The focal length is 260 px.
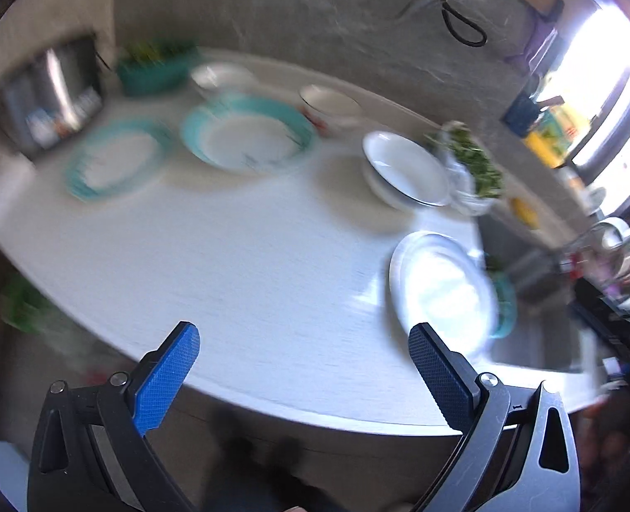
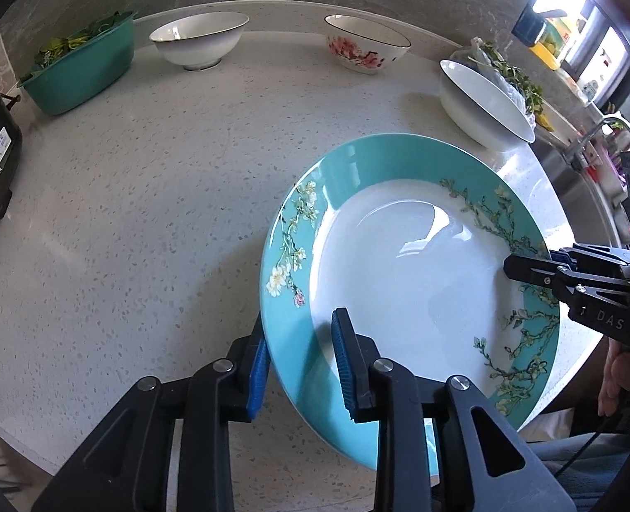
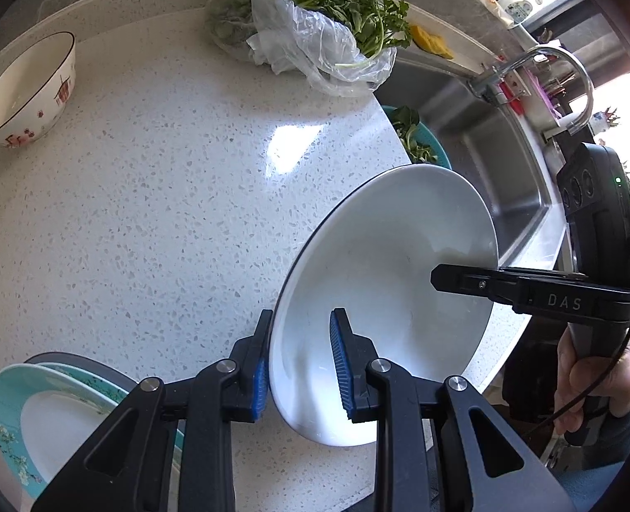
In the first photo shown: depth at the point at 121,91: 349 millimetres
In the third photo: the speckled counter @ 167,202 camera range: 161 millimetres
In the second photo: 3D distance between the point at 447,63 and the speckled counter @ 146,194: 443 millimetres
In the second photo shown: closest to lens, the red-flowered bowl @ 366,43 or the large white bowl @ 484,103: the red-flowered bowl
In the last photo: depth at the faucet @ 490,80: 539 millimetres
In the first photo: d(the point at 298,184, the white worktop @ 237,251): 130 millimetres
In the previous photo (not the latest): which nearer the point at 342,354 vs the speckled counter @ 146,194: the point at 342,354
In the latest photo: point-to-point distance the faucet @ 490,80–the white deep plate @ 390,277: 889 millimetres
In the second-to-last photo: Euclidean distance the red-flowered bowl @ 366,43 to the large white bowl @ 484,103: 228 millimetres
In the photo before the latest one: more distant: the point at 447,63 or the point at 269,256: the point at 447,63
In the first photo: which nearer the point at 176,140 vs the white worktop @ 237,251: the white worktop @ 237,251
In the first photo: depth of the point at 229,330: 230 millimetres
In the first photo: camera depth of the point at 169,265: 240 millimetres
